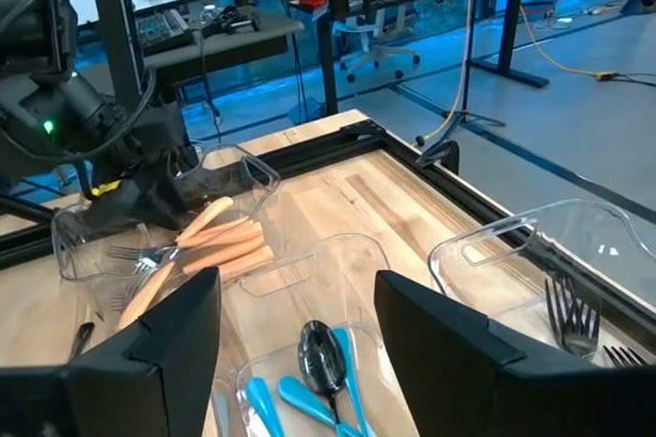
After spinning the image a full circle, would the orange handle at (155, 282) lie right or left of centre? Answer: Left
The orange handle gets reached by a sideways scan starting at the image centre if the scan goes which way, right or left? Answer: Left
